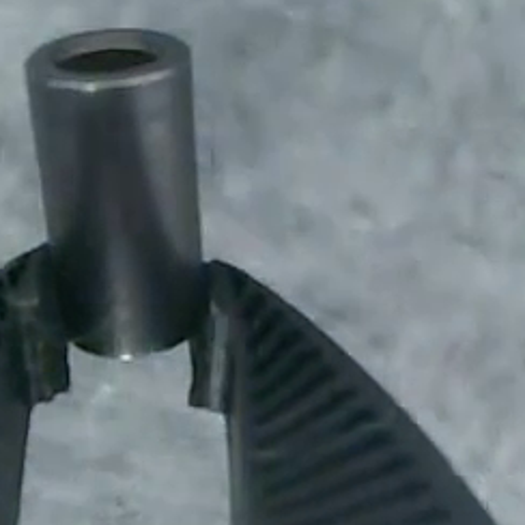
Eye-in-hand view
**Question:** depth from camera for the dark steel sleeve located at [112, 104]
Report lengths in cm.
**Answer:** 10.1 centimetres

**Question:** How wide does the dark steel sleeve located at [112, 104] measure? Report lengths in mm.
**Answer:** 17 millimetres

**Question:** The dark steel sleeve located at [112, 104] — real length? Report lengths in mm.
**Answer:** 39 millimetres

